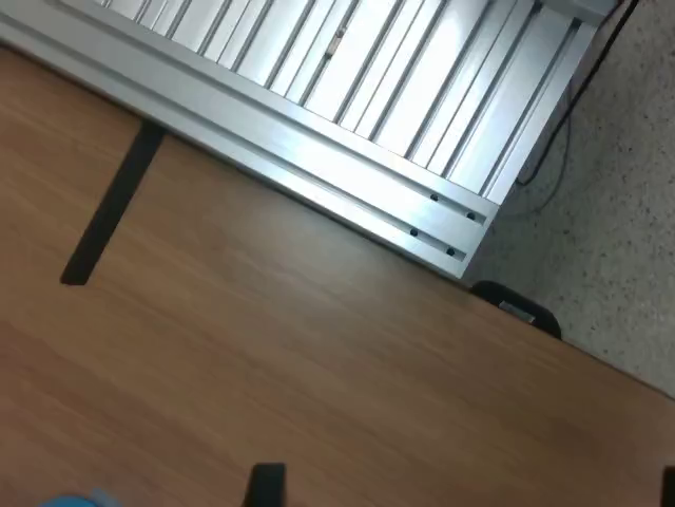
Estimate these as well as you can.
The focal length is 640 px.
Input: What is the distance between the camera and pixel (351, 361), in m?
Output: Around 0.52m.
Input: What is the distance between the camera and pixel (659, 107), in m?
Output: Around 1.23m.
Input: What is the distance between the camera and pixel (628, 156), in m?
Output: Around 1.23m.
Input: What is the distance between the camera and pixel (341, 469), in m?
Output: Around 0.52m.
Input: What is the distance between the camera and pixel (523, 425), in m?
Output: Around 0.50m.
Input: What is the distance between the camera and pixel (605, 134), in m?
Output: Around 1.24m.
